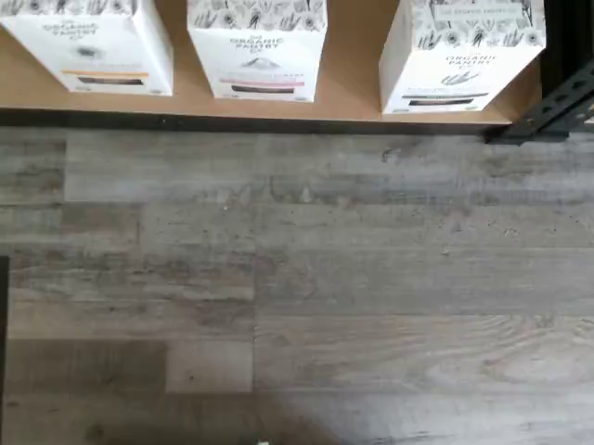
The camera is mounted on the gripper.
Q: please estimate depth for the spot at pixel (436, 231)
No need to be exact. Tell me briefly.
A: Looks like 73 centimetres.
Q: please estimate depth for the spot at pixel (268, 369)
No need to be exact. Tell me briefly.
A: Looks like 70 centimetres.
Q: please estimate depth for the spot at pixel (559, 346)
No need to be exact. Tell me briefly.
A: Looks like 72 centimetres.
